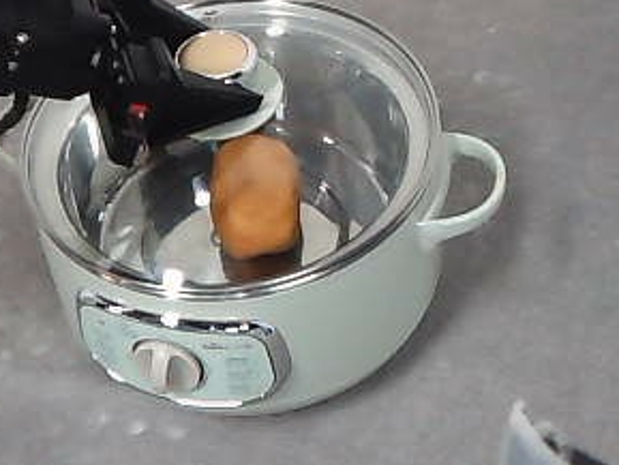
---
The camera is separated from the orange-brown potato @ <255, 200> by 56.4 centimetres.
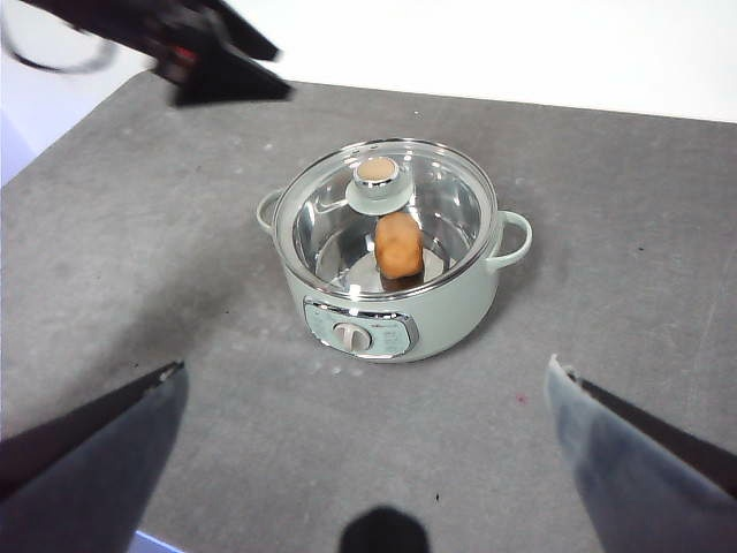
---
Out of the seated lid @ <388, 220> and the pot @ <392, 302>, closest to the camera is the pot.
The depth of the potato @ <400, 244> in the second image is 56.5 centimetres.
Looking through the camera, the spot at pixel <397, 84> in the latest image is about 92.2 centimetres away.
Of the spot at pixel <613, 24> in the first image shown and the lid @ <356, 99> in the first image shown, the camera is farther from the spot at pixel <613, 24> in the first image shown.
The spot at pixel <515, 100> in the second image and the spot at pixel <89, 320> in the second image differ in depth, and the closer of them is the spot at pixel <89, 320> in the second image.
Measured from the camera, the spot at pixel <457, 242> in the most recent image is 61.8 centimetres away.
